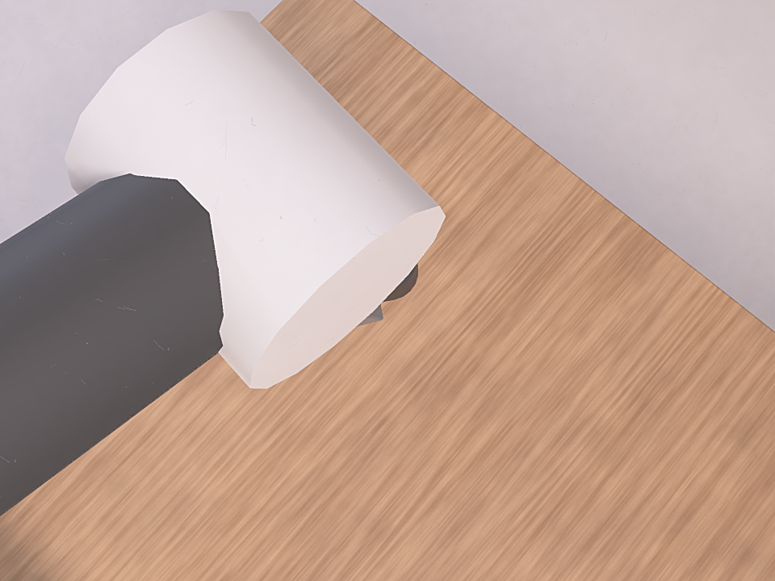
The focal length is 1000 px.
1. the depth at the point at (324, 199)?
In this image, the depth of the point at (324, 199) is roughly 356 mm.
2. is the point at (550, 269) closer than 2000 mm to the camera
Yes.
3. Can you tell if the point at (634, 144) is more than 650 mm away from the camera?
Yes.
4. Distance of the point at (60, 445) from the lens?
In this image, the depth of the point at (60, 445) is roughly 344 mm.
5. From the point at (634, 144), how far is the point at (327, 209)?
As the crow flies, the point at (634, 144) to the point at (327, 209) is 1339 mm.
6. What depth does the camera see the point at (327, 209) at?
The scene depth at the point at (327, 209) is 355 mm.
